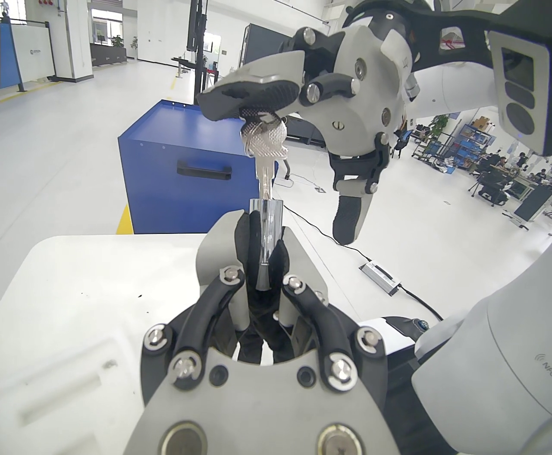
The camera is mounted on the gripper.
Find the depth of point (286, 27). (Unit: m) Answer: 5.466 m
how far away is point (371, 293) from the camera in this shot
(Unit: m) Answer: 1.435 m
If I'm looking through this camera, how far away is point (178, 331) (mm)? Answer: 73 mm
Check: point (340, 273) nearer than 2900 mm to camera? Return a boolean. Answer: True
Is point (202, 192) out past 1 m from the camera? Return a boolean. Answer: False
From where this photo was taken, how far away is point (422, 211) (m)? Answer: 2.937 m
